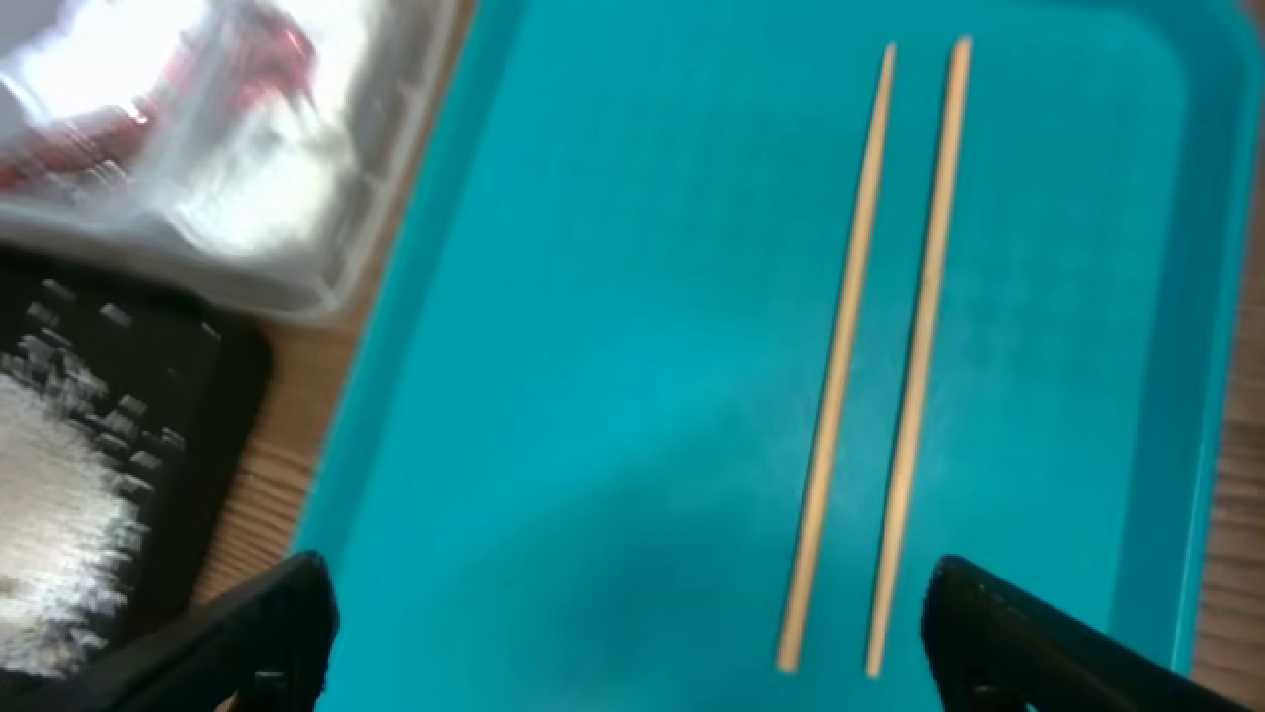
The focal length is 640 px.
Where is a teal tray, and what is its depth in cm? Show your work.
Position in the image: (593, 396)
Endpoints: (360, 356), (1228, 356)
Span in the image = 1228 - 360 = 868 px
Real span ≈ 31.3 cm
Distance from the camera = focal length · real span / span in the image = 640 · 31.3 / 868 = 23.1 cm
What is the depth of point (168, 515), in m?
0.25
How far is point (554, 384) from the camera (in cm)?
25.9
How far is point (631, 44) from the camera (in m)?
0.28
